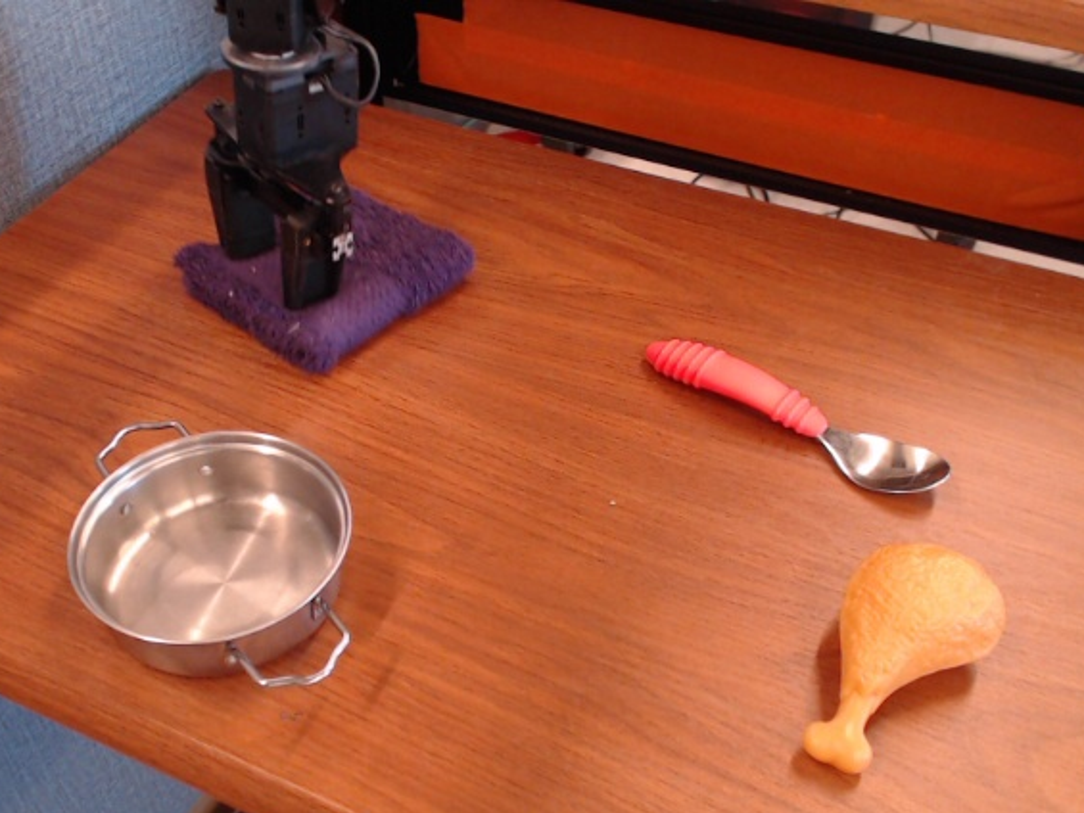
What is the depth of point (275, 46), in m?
0.470
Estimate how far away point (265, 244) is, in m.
0.565
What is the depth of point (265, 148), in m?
0.493
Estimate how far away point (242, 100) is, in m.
0.493
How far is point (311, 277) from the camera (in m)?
0.520
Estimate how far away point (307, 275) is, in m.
0.508
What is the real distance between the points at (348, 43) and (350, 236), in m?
0.080
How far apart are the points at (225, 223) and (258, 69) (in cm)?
8.9
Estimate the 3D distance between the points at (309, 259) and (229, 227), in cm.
6.7
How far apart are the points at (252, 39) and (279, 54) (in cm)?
1.3
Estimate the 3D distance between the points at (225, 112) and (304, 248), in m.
0.087
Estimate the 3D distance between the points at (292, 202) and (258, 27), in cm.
7.3
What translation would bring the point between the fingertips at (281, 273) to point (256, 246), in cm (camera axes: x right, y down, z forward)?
-1.5, -1.5, 1.5
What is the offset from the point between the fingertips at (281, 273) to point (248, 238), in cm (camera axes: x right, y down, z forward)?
-1.7, -1.8, 0.9
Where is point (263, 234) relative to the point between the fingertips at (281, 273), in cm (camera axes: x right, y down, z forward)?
-1.1, -2.1, 1.4
